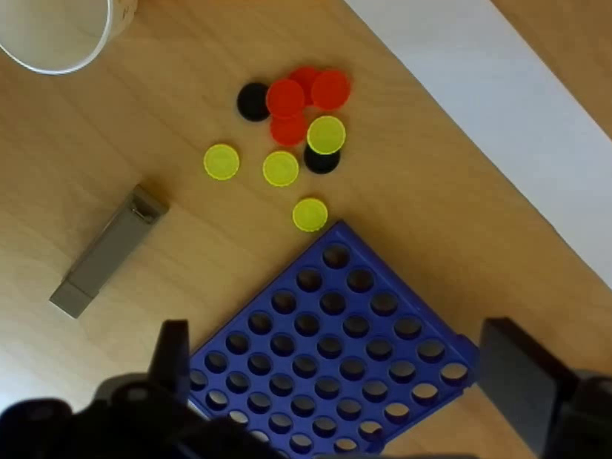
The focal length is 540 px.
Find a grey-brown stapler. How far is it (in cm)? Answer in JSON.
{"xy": [110, 248], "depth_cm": 50.6}
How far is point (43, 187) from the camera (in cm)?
53.3
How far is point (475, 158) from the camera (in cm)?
45.7
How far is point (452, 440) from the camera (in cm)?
59.7
